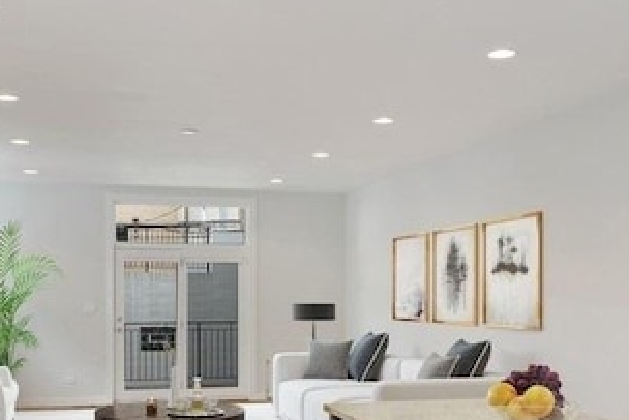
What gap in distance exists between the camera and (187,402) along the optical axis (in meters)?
7.39

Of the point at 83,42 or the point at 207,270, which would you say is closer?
the point at 83,42

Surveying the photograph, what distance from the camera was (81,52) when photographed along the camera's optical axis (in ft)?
15.4

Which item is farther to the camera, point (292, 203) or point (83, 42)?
point (292, 203)

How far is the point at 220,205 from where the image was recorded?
10.7 metres

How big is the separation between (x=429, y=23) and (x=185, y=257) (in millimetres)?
6715

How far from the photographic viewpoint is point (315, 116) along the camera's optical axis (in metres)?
6.36

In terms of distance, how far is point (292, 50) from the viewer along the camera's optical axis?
4682 millimetres

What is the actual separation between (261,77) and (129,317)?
5.73 meters

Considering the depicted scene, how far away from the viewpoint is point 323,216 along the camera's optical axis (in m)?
11.0

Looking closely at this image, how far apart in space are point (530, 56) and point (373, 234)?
5347mm

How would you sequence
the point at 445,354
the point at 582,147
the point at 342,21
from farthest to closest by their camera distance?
the point at 445,354, the point at 582,147, the point at 342,21

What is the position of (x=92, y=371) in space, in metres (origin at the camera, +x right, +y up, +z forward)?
(-2.61, -1.89, 9.99)

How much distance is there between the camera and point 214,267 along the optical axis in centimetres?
1061

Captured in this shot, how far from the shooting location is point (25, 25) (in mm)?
4217

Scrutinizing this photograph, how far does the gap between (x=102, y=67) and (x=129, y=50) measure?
40 centimetres

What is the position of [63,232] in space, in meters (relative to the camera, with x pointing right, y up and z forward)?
(-2.93, -0.27, 10.03)

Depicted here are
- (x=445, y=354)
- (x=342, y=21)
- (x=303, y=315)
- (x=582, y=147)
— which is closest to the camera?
(x=342, y=21)

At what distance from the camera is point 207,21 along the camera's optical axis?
13.8 feet

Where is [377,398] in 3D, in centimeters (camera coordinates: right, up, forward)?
(41, -123, 563)

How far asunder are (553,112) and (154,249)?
5563 millimetres

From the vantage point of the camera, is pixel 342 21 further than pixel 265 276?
No

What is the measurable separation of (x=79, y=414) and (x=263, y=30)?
6229mm
